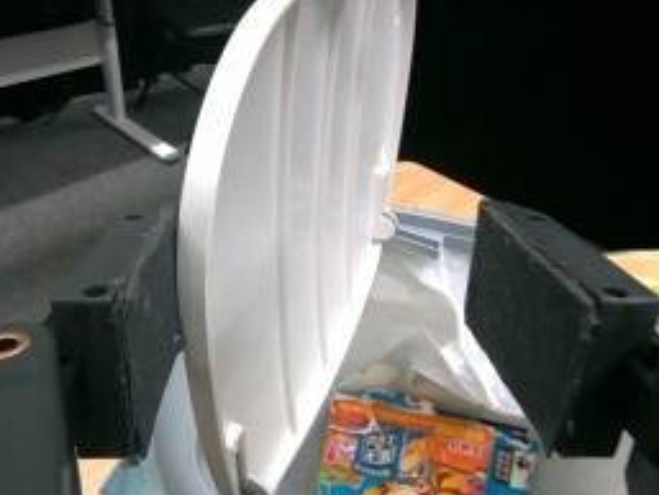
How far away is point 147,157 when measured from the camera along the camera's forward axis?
2.020 metres

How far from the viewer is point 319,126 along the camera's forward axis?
0.153 m

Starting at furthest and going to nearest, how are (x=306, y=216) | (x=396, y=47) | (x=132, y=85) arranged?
(x=132, y=85) > (x=396, y=47) > (x=306, y=216)

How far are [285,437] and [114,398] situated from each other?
0.389 ft

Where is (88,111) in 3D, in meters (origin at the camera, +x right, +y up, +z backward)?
(-1.001, 0.564, -2.251)

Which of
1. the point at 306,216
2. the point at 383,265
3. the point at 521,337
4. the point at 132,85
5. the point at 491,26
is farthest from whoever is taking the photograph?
the point at 132,85

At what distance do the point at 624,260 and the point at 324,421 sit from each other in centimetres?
31.4

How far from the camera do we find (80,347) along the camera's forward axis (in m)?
0.070

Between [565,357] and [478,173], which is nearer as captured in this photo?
[565,357]

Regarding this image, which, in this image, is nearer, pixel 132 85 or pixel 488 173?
pixel 488 173

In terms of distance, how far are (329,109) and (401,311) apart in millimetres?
142

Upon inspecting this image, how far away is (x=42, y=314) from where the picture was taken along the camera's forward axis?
4.452 ft

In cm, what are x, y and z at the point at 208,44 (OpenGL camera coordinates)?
(-55.0, 92.0, -251.0)

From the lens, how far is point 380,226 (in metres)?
0.257

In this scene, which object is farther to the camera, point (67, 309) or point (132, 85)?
point (132, 85)

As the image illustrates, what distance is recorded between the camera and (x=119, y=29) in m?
2.247

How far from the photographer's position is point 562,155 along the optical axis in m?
1.314

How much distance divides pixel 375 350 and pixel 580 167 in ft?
3.789

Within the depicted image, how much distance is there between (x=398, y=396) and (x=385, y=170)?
0.444 feet

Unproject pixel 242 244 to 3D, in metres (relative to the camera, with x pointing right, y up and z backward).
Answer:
(-0.019, 0.001, -0.122)

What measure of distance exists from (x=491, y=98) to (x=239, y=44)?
1.415 meters

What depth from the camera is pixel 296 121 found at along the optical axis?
13.5 centimetres

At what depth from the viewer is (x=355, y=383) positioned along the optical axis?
0.313 meters
